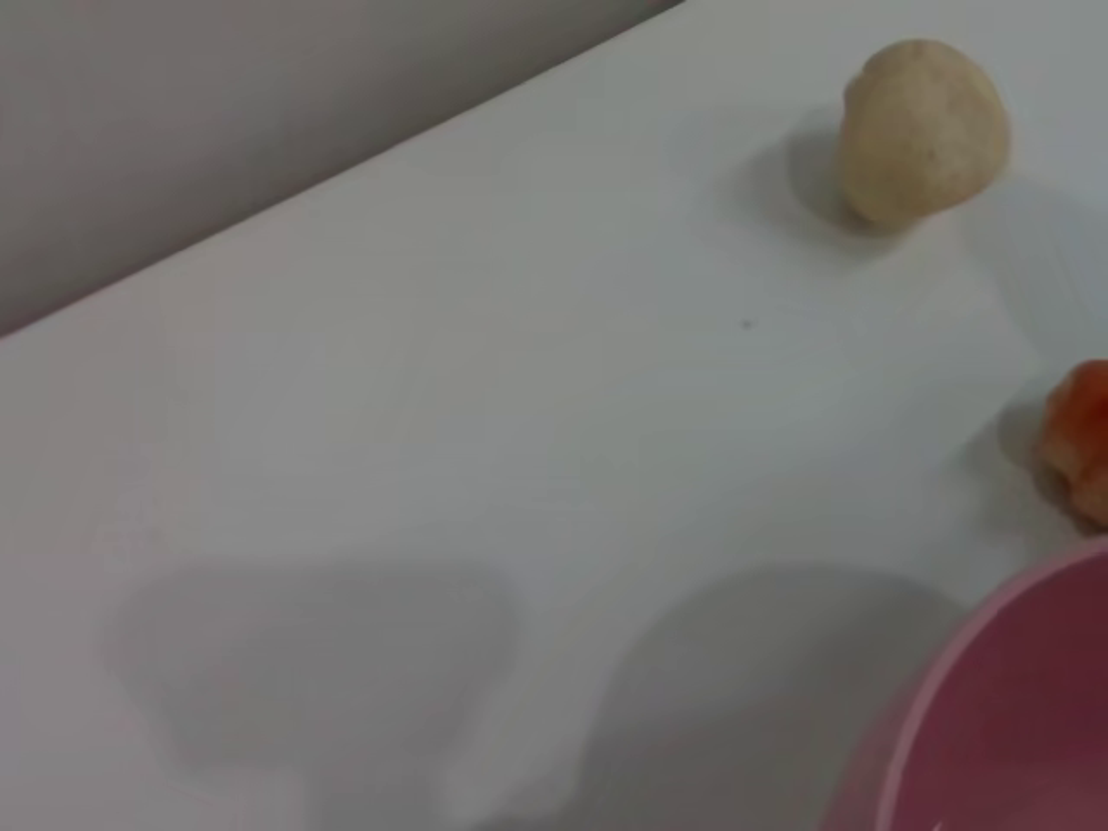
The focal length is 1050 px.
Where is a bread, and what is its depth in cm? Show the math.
Pixel: (1082, 442)
Endpoints: (1072, 371), (1072, 511)
Size in the image = 511 - 371 = 140 px
True size: about 4.4 cm
Depth = focal length * true size / size in the image = 1050 * 4.4 / 140 = 33.0 cm
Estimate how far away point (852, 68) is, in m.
0.42
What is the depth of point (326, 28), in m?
0.36
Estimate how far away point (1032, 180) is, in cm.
39.9
